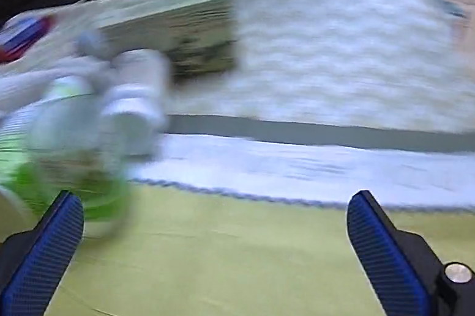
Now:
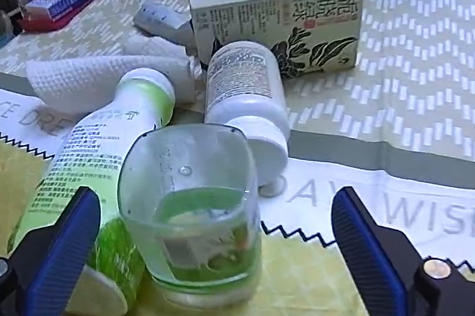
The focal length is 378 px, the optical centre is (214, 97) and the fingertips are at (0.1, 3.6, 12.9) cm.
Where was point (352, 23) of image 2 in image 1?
[227, 28]
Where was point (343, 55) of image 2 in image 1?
[223, 56]
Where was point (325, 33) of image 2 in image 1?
[206, 38]
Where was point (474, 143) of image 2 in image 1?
[337, 112]
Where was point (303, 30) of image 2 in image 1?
[188, 37]
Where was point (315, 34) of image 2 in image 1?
[199, 40]
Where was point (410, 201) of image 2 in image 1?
[269, 158]
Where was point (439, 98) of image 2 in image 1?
[311, 80]
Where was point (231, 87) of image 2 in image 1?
[120, 80]
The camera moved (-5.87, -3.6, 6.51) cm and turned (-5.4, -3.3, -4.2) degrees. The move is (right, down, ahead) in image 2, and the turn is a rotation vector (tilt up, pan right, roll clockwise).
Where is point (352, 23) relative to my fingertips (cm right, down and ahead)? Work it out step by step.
Match in image 1: (227, 28)
Lens distortion: too large to triangulate
Estimated depth ≈ 24.4 cm
Right of the camera ≈ 9.5 cm
Down from the camera ≈ -5.1 cm
From the fingertips = (right, down, depth) - fingertips = (9.5, -5.1, 24.4) - (0.1, 3.6, 12.9) = (9.4, -8.7, 11.5) cm
Is that point where the fingertips would close? no
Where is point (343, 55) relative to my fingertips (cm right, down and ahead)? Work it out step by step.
Match in image 1: (223, 56)
Lens distortion: small
Without the rotation = (223, 56) rotated by (5.4, 3.3, 4.2) degrees = (249, 21)
Disparity in x = 249 - 343 = -94 px
Pixels from centre = 249 - 214 = 35 px
Depth = (focal length * move right - pixels from centre * move ahead) / disparity = (378 * (-5.87) - 35 * 6.51) / (-94) = (-2218.86 - 227.85) / (-94) = -2446.71 / (-94) = 26.0 cm
Right of the camera ≈ 9.3 cm
Down from the camera ≈ -3.0 cm
From the fingertips = (right, down, depth) - fingertips = (9.3, -3.0, 26.0) - (0.1, 3.6, 12.9) = (9.2, -6.6, 13.1) cm
Is that point where the fingertips would close? no
